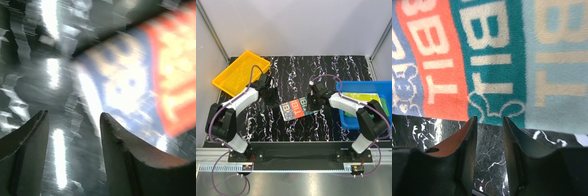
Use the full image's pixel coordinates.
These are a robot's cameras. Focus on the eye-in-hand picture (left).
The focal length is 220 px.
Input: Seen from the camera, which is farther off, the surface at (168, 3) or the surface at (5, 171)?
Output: the surface at (168, 3)
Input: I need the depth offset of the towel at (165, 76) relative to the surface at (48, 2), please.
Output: 5.9 cm
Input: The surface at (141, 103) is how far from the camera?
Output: 22.8 cm
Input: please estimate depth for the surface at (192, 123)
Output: 27.8 cm
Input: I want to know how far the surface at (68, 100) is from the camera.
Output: 21.8 cm
